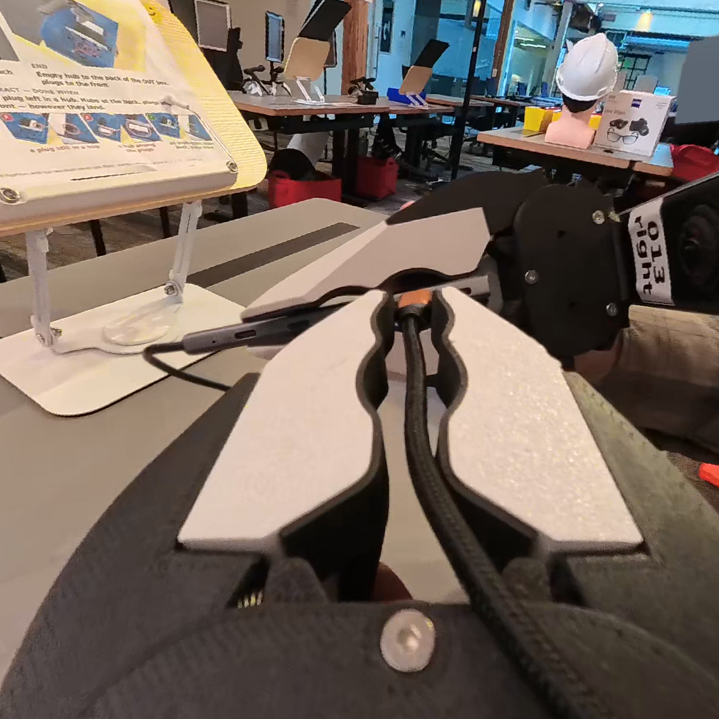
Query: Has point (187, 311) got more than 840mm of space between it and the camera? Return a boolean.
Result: false
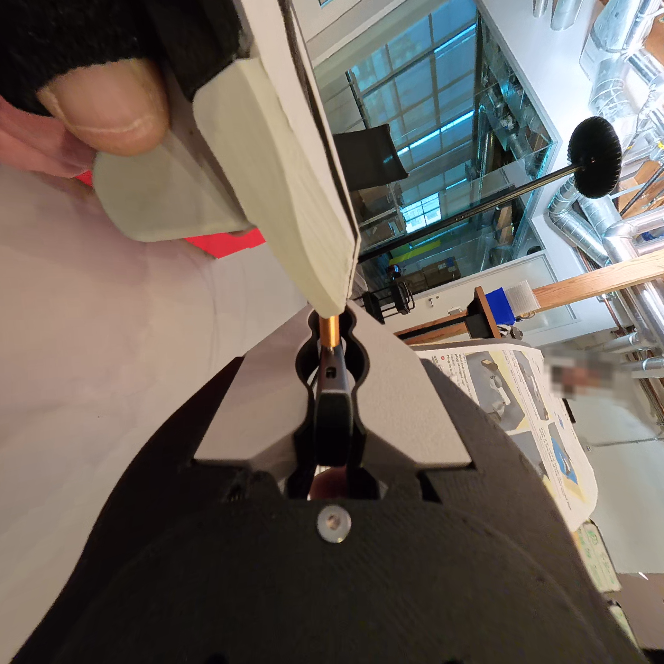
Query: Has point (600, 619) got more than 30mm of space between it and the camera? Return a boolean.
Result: true
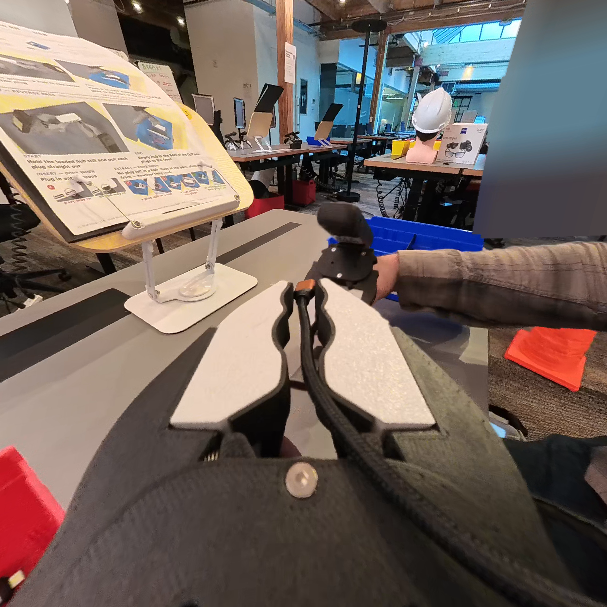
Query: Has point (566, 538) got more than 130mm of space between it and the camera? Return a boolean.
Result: true
